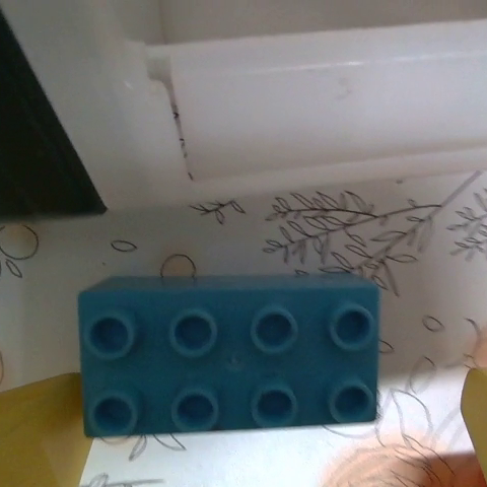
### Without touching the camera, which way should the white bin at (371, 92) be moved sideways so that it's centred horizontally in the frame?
left

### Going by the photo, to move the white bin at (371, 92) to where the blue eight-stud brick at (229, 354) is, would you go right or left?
left

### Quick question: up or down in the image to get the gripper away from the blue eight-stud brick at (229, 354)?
down

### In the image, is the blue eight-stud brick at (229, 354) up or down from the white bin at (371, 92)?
down

